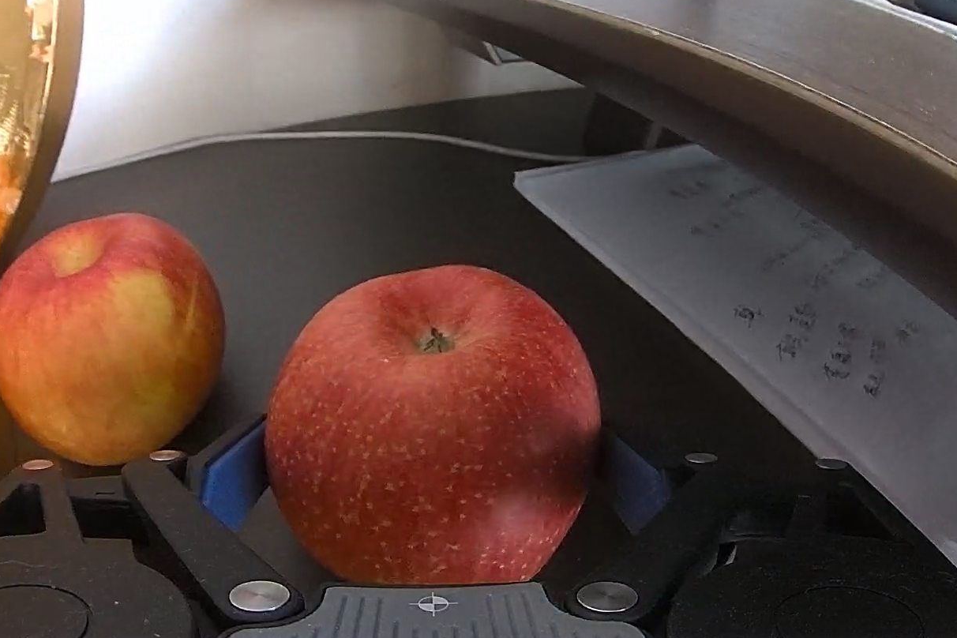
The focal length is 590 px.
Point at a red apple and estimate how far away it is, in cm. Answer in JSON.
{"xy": [433, 419], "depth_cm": 10.7}
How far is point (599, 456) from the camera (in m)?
0.11
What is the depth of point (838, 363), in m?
0.20
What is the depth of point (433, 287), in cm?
12.5
